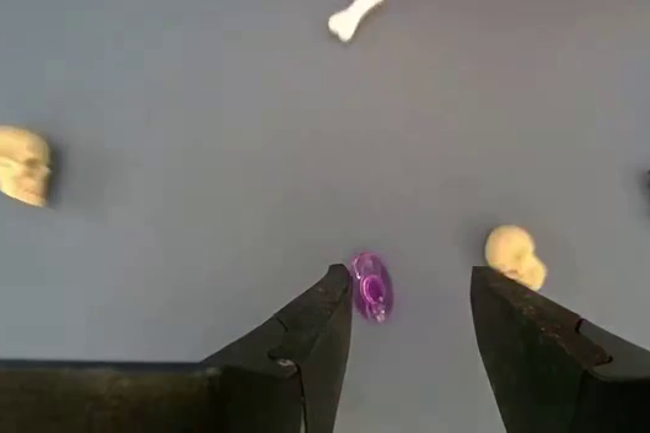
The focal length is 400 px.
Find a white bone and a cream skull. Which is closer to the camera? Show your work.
White bone: at (342, 23), depth ≈ 14.5 cm
Cream skull: at (11, 149), depth ≈ 11.6 cm
Depths: 11.6 < 14.5
Answer: cream skull
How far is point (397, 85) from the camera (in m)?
0.15
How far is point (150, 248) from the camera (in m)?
0.13
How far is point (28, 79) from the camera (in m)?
0.13
